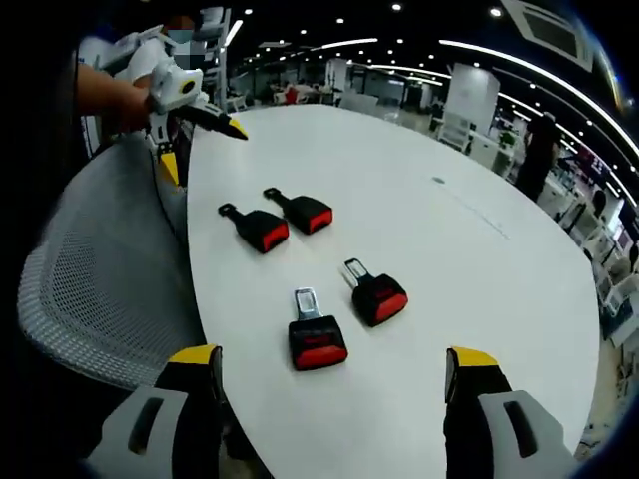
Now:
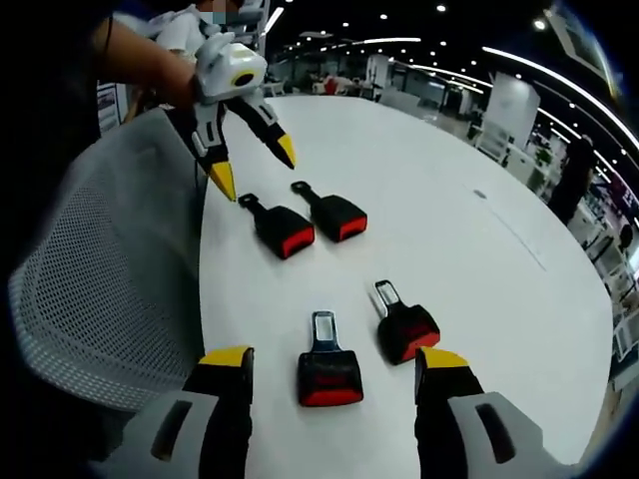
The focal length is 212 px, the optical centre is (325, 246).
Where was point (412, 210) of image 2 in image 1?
[373, 200]
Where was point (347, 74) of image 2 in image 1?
[307, 81]
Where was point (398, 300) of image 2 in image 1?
[366, 273]
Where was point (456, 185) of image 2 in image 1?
[415, 174]
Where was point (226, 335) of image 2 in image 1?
[221, 320]
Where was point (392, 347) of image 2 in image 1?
[366, 311]
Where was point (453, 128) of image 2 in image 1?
[415, 122]
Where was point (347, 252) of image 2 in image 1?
[319, 242]
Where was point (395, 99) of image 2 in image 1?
[355, 101]
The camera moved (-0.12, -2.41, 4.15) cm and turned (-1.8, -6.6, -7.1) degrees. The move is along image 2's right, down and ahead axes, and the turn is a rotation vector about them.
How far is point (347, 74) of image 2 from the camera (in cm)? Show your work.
Same point in image 1: (307, 81)
Lens distortion: too large to triangulate
Depth by eye ~ 395.2 cm
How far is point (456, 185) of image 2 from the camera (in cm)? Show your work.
Same point in image 1: (415, 174)
Lens distortion: too large to triangulate
Depth by eye ~ 45.7 cm
